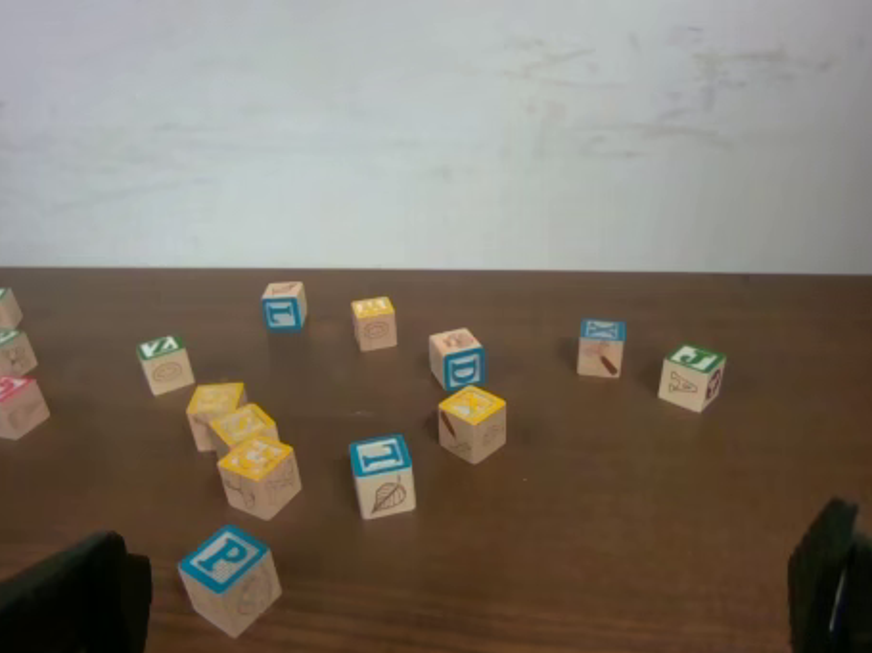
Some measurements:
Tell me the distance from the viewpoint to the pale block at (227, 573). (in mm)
270
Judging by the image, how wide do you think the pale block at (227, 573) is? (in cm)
4.1
